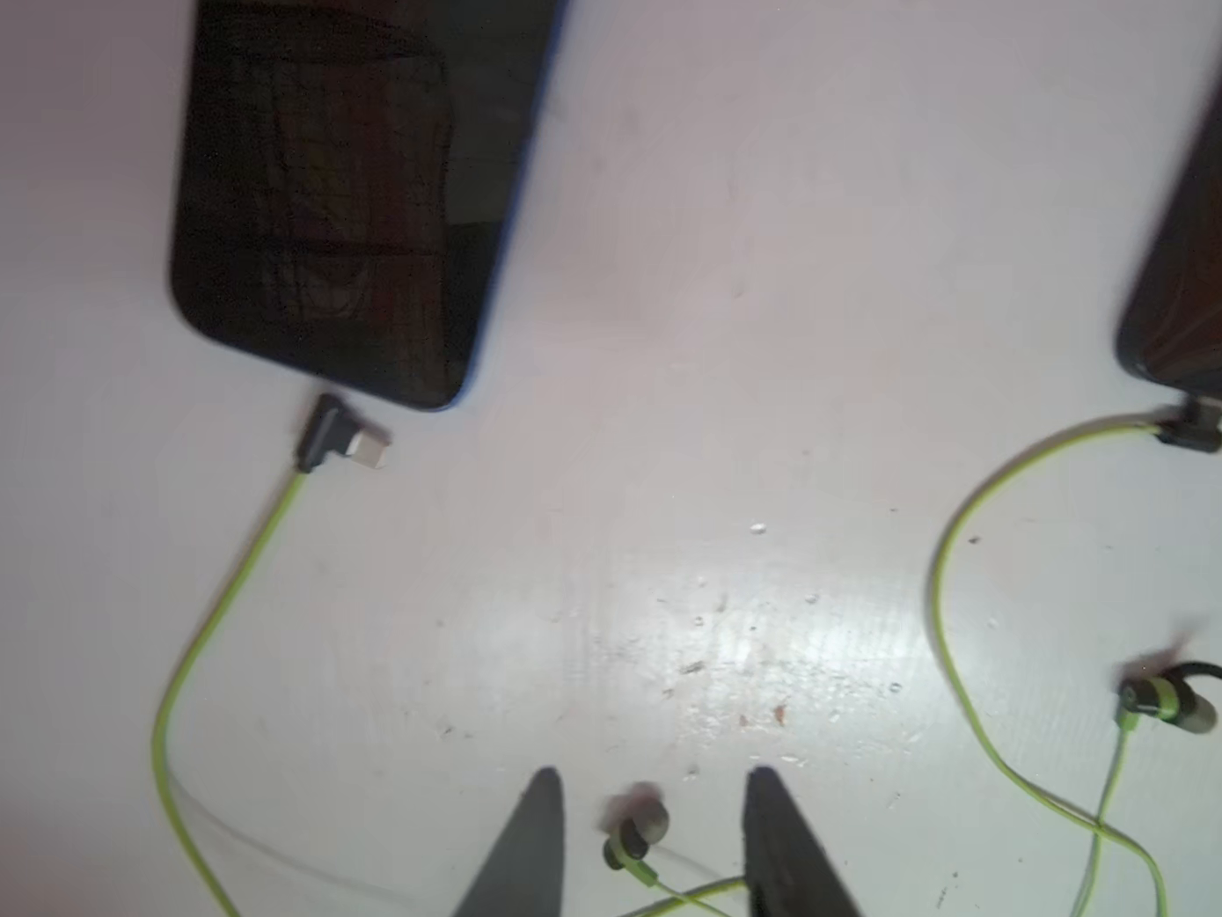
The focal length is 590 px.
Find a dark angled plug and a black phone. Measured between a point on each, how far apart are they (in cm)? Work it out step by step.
Dark angled plug: at (339, 432), depth ≈ 15.2 cm
Black phone: at (368, 69), depth ≈ 12.5 cm
Gap in the image plane ≈ 7.3 cm
Depth gap = 15.2 − 12.5 = 2.7 cm
Straight-line distance = √(gap in the image plane² + depth gap²) = √(7.3² + 2.7²) = 7.8 cm
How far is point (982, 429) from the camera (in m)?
0.172
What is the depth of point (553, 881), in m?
0.086
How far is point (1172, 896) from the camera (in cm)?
23.9
